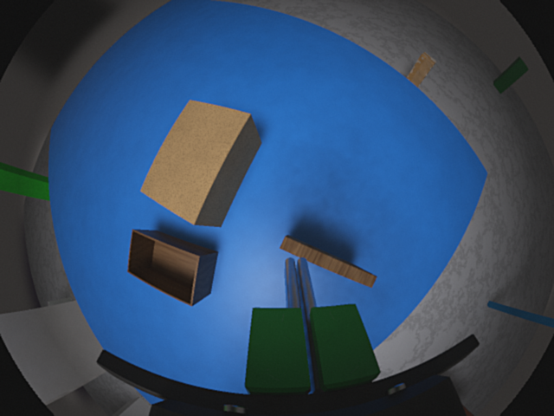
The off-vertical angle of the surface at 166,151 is 90 deg.
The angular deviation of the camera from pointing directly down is 9 deg.
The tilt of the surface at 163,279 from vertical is 0 deg.
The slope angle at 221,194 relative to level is 90 deg.
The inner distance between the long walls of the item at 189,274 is 2.8 inches.
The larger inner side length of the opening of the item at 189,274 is 5.2 inches.
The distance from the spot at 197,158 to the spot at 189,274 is 7.8 inches.
